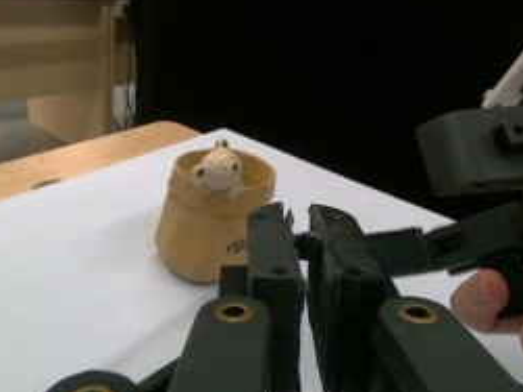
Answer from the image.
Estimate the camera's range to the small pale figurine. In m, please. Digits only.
0.280

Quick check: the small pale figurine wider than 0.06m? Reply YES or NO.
NO

